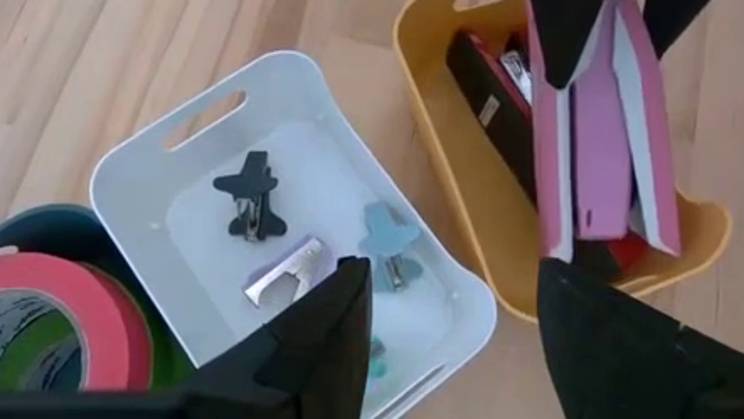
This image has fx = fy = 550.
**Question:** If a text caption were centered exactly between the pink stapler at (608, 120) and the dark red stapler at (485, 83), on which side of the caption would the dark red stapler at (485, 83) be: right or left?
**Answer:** left

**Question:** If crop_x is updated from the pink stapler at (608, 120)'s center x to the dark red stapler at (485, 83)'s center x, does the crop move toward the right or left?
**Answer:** left

